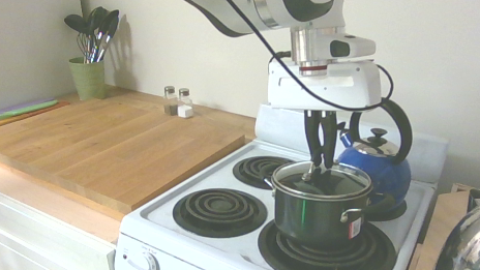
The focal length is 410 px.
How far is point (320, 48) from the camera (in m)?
0.603
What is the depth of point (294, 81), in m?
0.681
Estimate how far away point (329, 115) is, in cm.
65.6
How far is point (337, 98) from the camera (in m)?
0.629
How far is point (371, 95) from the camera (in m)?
0.591
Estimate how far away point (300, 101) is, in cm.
68.0
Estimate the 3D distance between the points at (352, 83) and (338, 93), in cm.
2.7
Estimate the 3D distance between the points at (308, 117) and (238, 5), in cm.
21.6
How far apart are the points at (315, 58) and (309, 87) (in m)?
0.057
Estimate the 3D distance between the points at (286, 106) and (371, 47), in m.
0.171
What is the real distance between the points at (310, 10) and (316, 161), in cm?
25.4
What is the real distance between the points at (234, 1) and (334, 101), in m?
0.210
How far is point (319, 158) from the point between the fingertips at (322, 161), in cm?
0.8
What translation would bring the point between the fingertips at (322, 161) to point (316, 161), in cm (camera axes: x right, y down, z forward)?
-1.1, 0.0, -0.4
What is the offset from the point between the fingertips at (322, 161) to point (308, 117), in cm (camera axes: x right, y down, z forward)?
-2.6, -7.4, -1.9
